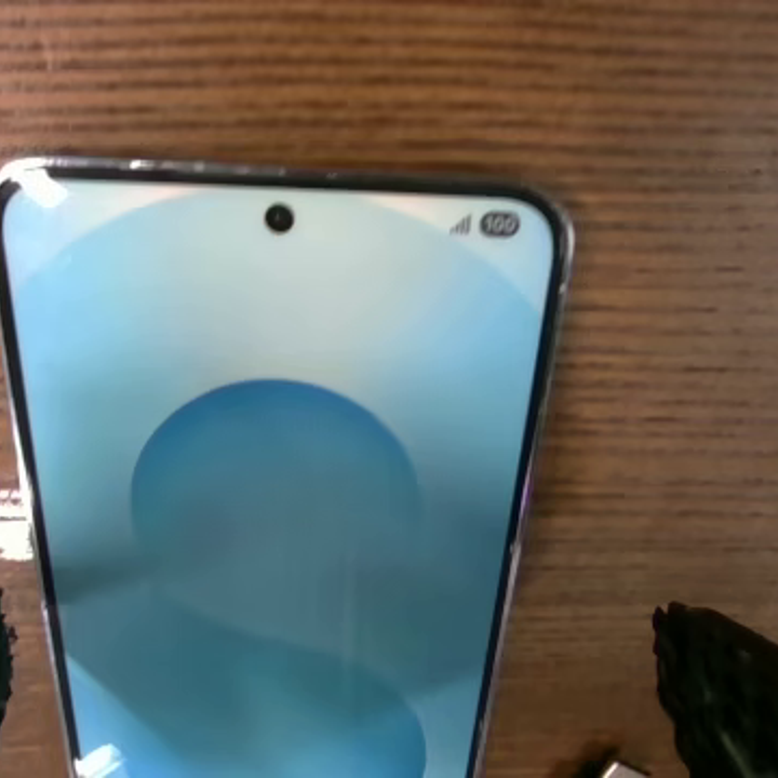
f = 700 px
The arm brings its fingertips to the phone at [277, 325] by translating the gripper 1 centimetre to the left, 4 centimetres up and 1 centimetre forward.
